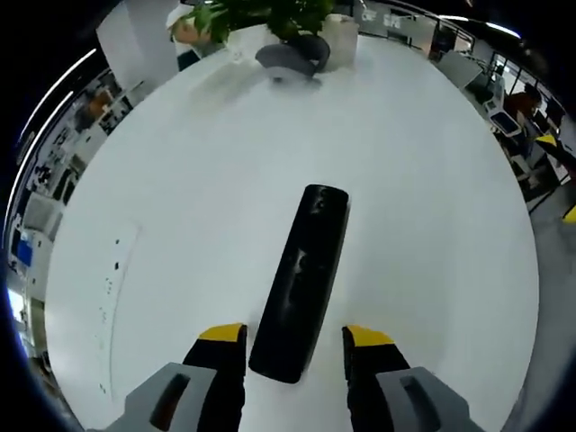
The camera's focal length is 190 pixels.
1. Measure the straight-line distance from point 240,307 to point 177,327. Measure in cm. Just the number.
7.2
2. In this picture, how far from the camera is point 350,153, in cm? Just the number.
19.6
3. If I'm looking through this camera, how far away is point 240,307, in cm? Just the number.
14.3
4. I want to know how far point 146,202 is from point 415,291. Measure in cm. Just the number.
32.5
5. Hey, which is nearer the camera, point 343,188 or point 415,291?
point 415,291
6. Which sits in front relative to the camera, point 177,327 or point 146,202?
point 177,327
